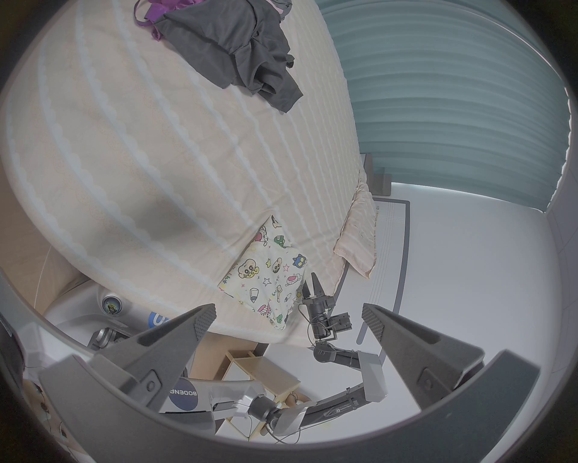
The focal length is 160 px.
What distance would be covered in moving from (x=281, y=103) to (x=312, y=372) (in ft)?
4.583

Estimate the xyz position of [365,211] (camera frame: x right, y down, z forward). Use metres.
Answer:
(0.562, -0.152, 1.071)

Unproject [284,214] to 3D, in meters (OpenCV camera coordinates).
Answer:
(-0.013, -0.050, 0.444)

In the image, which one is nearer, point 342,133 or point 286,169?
point 286,169

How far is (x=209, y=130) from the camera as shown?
23.0 centimetres

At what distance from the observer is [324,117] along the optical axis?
0.566 m

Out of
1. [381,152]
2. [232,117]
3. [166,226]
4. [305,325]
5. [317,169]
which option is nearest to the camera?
[166,226]

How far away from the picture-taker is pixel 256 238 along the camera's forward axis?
347 mm

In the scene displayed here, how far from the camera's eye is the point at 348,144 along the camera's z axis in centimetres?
87.8

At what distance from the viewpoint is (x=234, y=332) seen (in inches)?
13.95

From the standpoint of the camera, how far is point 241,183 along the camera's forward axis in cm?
31.1

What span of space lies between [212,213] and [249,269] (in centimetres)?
13.5

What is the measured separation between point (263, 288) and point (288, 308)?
0.620 feet

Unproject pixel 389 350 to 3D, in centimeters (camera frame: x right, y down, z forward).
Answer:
(5.3, 6.2, 6.0)

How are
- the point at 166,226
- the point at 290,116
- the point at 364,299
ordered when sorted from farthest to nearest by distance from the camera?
the point at 364,299 > the point at 290,116 > the point at 166,226

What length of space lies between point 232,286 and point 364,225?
101.6 centimetres

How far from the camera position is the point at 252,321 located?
0.401m

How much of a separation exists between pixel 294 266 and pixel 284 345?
0.938 metres

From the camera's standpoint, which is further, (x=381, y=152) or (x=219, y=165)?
(x=381, y=152)

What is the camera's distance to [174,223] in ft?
0.705

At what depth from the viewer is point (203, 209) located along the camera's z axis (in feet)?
0.833

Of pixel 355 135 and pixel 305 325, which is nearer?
pixel 305 325

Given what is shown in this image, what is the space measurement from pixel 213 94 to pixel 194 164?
0.471 ft
